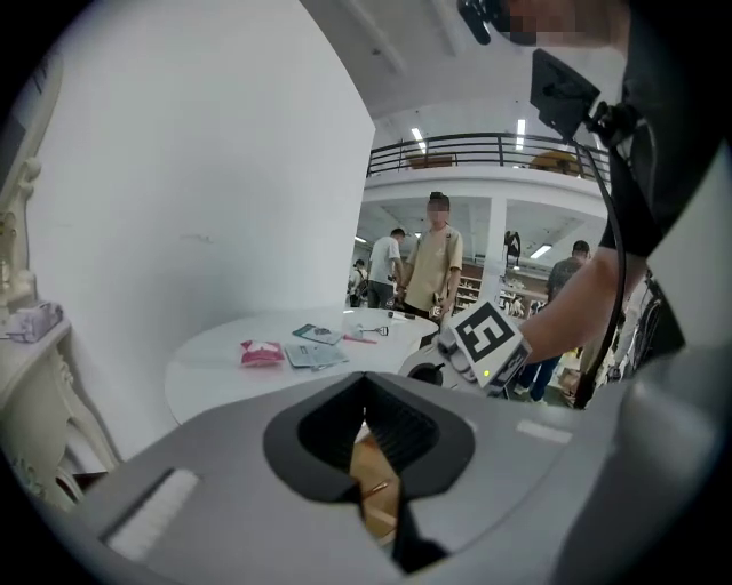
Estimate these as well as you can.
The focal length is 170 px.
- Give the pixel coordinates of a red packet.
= (263, 353)
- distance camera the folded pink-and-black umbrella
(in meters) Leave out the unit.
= not found
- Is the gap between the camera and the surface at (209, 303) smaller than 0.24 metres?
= no
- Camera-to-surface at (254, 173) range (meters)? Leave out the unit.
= 0.492
